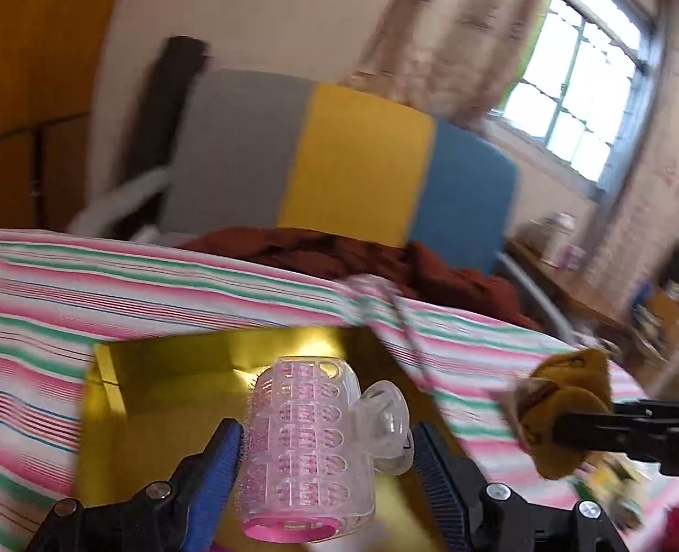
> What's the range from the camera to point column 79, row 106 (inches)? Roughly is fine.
35 in.
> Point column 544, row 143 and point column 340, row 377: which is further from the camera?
Point column 544, row 143.
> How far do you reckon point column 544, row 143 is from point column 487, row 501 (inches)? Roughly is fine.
69 in.
